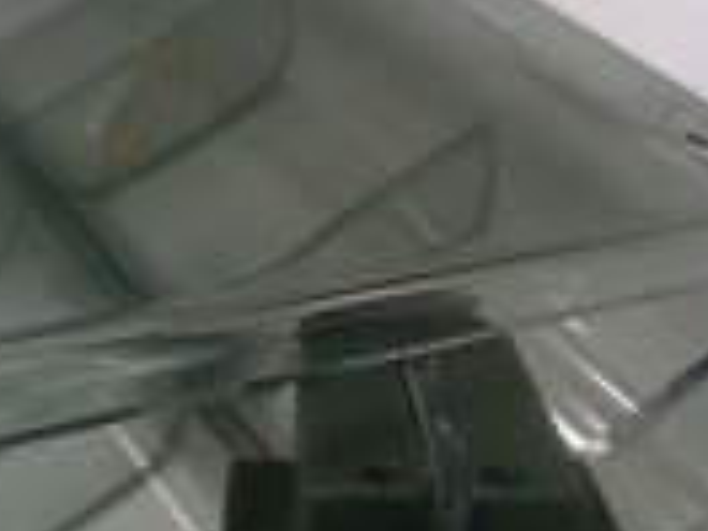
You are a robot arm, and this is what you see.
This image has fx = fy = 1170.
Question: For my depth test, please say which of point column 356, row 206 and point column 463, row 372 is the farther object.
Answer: point column 356, row 206

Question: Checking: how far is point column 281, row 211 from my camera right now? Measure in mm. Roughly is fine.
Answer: 210

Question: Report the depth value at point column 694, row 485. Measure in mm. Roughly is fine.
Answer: 150

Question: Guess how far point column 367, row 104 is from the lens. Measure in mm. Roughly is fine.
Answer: 216

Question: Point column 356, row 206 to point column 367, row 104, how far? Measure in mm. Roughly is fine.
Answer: 21

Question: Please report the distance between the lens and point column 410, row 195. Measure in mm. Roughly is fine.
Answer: 203

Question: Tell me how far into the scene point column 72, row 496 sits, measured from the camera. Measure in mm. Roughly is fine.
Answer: 181

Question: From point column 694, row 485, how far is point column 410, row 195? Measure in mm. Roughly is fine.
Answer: 75

